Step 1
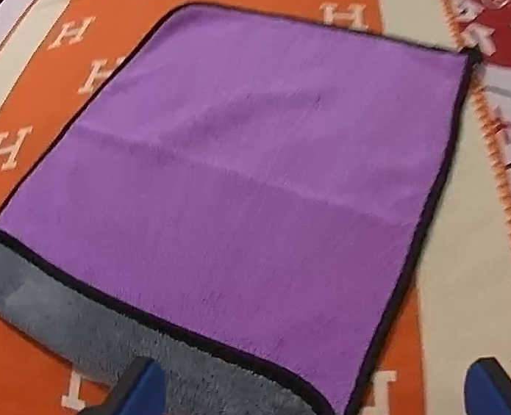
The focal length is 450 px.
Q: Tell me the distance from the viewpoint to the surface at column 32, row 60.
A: It's 445mm away.
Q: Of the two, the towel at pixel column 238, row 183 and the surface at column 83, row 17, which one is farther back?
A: That's the surface at column 83, row 17.
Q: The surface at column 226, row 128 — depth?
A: The depth is 330mm.
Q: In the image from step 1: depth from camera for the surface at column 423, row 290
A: Close to 246mm.
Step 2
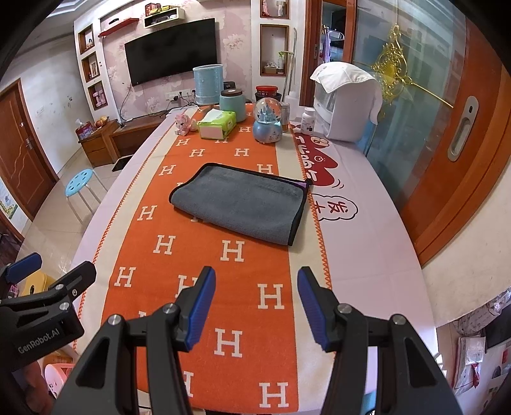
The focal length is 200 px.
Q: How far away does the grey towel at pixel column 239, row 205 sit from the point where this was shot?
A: Maybe 439mm.
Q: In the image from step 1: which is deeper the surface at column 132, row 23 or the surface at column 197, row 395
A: The surface at column 132, row 23 sits farther back.
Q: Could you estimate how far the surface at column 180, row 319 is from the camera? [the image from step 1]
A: Estimated at 252mm.
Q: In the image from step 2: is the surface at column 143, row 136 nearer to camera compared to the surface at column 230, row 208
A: no
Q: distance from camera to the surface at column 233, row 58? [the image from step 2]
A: That's 1583mm.
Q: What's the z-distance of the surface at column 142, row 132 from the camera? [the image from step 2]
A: It's roughly 1853mm from the lens.
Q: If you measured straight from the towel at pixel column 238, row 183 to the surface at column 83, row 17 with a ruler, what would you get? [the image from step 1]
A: Roughly 344mm.
